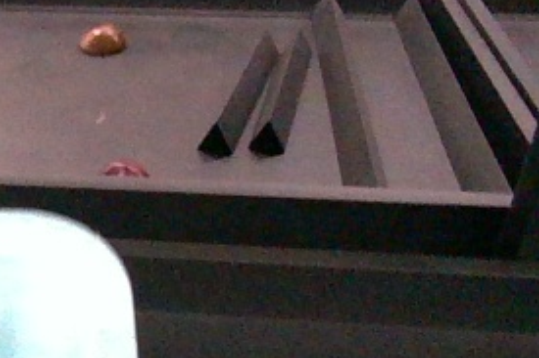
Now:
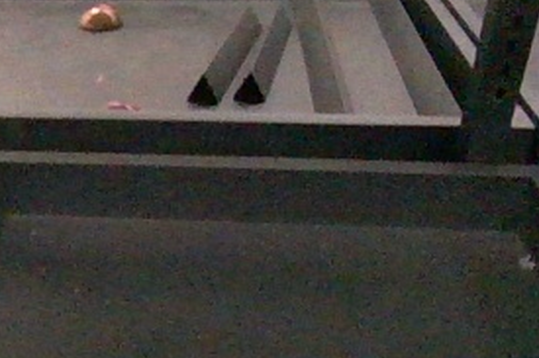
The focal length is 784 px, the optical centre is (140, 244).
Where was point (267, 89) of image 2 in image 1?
[286, 135]
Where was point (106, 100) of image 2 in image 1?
[109, 148]
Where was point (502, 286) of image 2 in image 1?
out of view
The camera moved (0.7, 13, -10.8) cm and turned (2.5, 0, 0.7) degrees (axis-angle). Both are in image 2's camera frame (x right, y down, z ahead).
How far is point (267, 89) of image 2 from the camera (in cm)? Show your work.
In image 1: (286, 135)
Lens distortion: small
Without the rotation = (286, 135) rotated by (-2.5, 0, -0.7) degrees = (284, 168)
Shift in y = 168 - 89 = 79 px
Pixels from centre = 168 - 244 = -76 px
Depth = (focal length * move down - pixels from centre * move ahead) / shift = (784 * 13 - (-76) * (-10.8)) / 79 = (10192 - 820.8) / 79 = 9371.2 / 79 = 118.6 cm
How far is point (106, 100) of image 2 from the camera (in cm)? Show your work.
In image 1: (109, 148)
Lens distortion: small
Without the rotation = (109, 148) rotated by (-2.5, 0, -0.7) degrees = (108, 183)
Shift in y = 183 - 100 = 83 px
Pixels from centre = 183 - 244 = -61 px
Depth = (focal length * move down - pixels from centre * move ahead) / shift = (784 * 13 - (-61) * (-10.8)) / 83 = (10192 - 658.8) / 83 = 9533.2 / 83 = 114.9 cm
